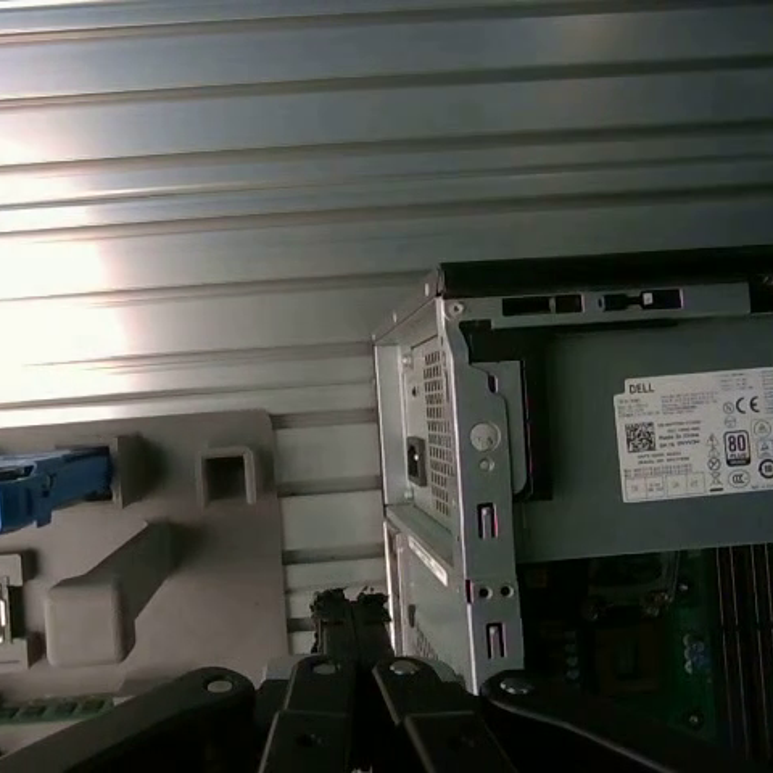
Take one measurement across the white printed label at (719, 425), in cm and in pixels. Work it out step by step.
Physical size ~ 4.2 cm
Edges: (715, 372), (725, 494)
Size in the image = sqrt((725 - 715)**2 + (494 - 372)**2) = 122 px
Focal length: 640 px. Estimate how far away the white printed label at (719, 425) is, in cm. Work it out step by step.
Depth = focal length * physical size / size in the image = 640 * 4.2 / 122 = 22.0 cm
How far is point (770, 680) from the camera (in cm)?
35.4
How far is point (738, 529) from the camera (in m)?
0.218
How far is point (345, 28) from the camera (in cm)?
37.6
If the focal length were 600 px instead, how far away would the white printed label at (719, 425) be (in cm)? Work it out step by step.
Depth = focal length * physical size / size in the image = 600 * 4.2 / 122 = 20.7 cm
